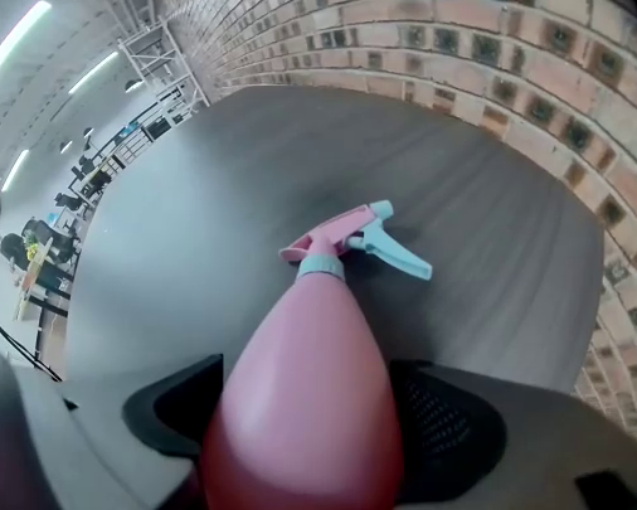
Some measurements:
- the pink spray bottle @ (296, 364) range from camera: 66 mm
- depth at the spot at pixel (232, 321): 136 mm
- the spot at pixel (268, 248) to the spot at pixel (197, 354) dist: 111 mm
